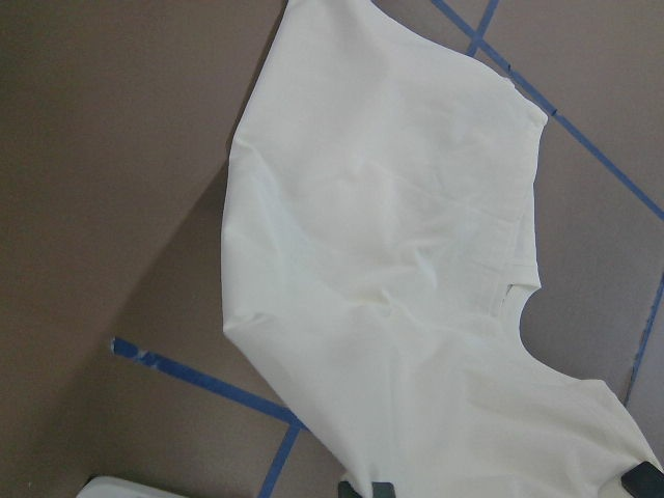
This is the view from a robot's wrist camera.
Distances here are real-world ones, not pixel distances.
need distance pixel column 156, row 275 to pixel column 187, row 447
approx 133 mm
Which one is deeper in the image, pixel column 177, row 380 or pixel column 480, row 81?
Pixel column 480, row 81 is deeper.
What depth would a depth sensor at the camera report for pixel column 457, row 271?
Pixel column 457, row 271 sits about 467 mm away.
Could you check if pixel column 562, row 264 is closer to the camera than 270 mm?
No
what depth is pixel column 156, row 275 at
355 mm from the camera.
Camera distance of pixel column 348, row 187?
Pixel column 348, row 187 sits about 412 mm away.
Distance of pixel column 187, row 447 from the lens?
Close to 366 mm.
